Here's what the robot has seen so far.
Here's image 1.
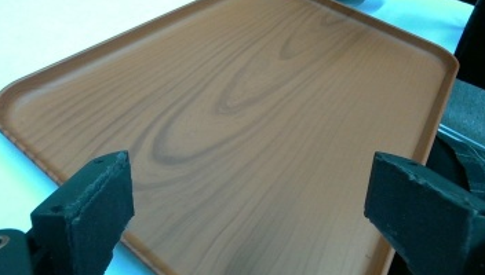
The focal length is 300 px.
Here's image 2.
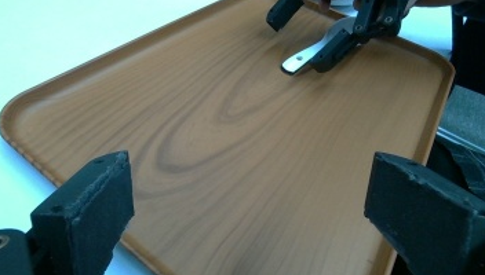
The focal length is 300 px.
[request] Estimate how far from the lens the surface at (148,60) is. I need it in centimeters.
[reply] About 28.1 cm from the camera.
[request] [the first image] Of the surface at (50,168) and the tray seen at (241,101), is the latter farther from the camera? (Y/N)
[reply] Y
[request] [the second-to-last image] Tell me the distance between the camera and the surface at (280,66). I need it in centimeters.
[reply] Estimated at 29.6 cm.
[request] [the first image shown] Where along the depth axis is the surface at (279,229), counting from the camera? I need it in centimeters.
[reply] Somewhere near 18.5 cm.
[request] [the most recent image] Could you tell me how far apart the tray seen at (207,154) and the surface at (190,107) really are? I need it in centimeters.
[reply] approx 5.0 cm
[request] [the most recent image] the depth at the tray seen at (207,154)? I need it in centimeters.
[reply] 22.0 cm.
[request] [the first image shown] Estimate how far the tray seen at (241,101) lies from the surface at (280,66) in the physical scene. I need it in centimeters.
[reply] They're about 6.8 cm apart.
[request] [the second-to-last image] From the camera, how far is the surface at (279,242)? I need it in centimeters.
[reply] The depth is 17.9 cm.
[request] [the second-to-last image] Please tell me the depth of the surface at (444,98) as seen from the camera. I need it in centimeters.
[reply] 29.5 cm, roughly.
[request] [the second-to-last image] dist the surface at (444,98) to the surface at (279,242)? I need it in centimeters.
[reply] It comes to 22.8 cm.
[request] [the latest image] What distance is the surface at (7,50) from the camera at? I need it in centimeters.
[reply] Roughly 26.4 cm from the viewpoint.
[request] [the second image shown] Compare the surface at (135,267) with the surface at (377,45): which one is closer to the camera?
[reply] The surface at (135,267) is nearer.
